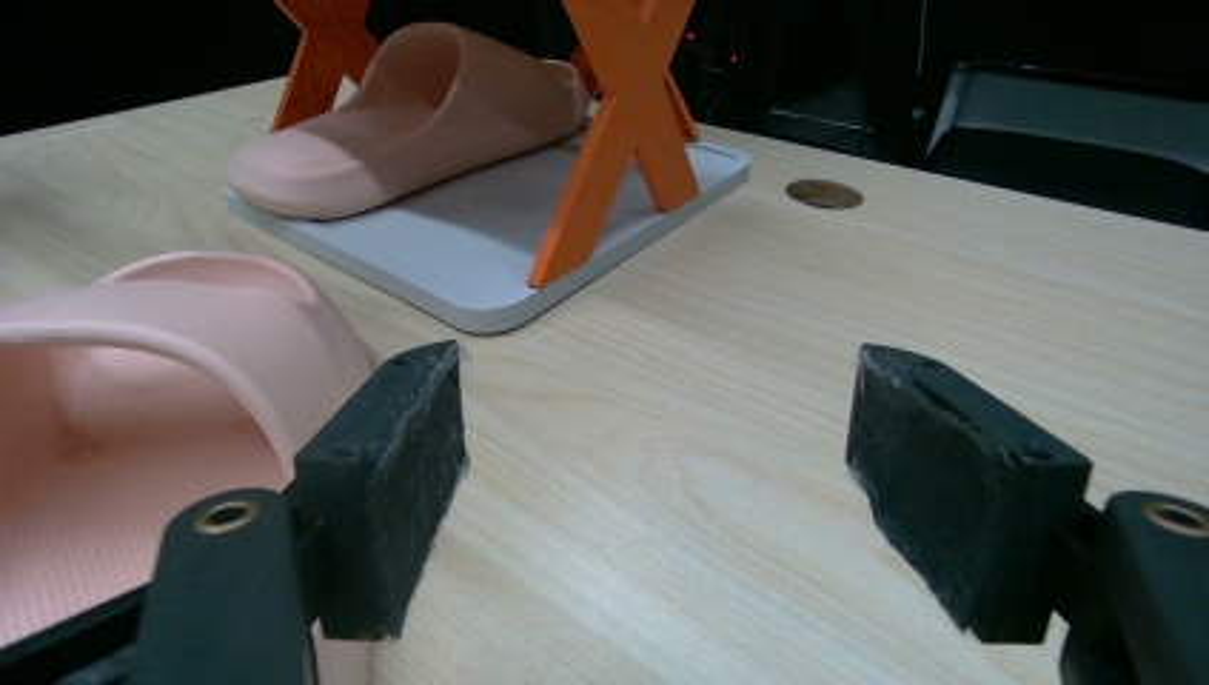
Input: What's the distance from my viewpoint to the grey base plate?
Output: About 12 in.
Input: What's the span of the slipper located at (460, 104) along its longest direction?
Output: I make the slipper located at (460, 104) about 8 in.
